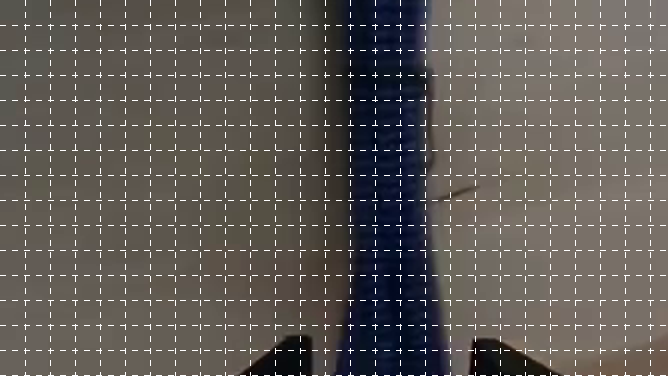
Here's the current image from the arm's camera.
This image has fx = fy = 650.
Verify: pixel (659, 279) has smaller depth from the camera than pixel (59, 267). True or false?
false

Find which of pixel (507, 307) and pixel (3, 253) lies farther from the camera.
pixel (507, 307)

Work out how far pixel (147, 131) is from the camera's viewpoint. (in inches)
4.5 inches

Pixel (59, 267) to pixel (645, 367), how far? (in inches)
5.2 inches

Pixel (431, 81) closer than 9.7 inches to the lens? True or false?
true

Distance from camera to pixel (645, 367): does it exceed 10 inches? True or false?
false

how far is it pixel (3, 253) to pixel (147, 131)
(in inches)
1.3 inches

